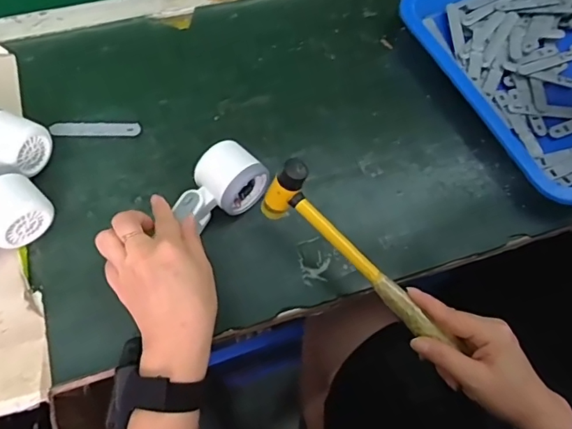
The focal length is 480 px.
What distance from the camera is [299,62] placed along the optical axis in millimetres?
595

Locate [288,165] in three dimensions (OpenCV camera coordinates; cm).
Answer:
(0.3, -4.2, 41.5)

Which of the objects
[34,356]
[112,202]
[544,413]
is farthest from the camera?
[112,202]

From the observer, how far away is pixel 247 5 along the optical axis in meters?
0.629

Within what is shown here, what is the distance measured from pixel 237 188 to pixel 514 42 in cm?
39.6

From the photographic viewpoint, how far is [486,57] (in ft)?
1.882

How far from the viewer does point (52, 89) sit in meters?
0.565

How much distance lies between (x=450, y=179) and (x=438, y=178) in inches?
0.53

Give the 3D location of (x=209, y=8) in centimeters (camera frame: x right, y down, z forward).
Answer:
(-9.7, -26.2, 62.3)

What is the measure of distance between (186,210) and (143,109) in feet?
0.552

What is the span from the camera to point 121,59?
1.915 feet

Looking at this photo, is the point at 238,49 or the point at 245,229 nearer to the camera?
the point at 245,229

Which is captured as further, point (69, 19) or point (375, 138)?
point (69, 19)

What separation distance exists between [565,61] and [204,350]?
549mm

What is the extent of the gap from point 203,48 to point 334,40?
0.164 meters

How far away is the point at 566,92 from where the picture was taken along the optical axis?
56.6 cm

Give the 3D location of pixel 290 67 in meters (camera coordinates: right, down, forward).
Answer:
(0.006, -0.179, 0.591)

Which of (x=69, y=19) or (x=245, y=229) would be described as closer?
(x=245, y=229)

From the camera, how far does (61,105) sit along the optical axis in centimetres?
55.6

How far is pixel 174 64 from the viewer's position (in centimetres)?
58.2

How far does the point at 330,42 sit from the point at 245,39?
10.7 cm

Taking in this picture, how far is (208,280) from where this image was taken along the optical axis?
40.8 cm

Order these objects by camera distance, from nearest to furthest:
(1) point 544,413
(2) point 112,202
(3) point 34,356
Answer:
(1) point 544,413 < (3) point 34,356 < (2) point 112,202
